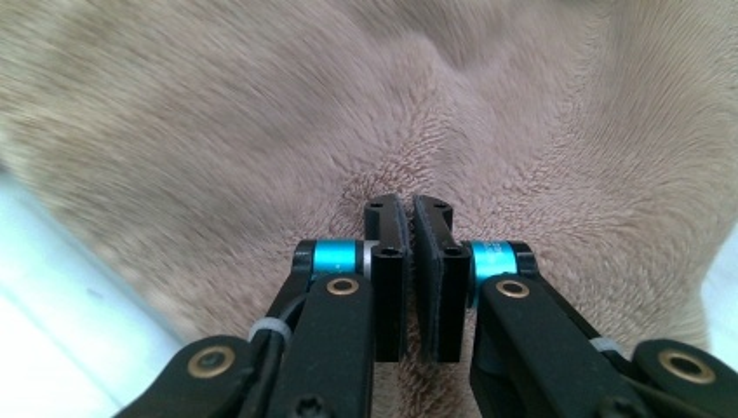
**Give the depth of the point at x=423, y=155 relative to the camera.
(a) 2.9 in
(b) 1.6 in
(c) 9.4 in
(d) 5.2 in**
d

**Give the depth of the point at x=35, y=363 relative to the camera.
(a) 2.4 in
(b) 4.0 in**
b

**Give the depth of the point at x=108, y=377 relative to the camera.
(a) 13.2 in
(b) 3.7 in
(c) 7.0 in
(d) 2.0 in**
b

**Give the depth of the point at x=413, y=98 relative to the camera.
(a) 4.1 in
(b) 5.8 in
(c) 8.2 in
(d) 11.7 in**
b

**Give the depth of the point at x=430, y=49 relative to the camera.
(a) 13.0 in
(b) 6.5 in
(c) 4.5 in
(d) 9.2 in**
b

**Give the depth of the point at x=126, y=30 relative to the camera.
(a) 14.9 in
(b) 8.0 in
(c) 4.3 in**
c

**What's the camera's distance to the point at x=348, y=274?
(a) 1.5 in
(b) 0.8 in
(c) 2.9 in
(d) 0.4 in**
c

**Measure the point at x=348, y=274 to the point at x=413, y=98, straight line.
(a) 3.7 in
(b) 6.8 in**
a

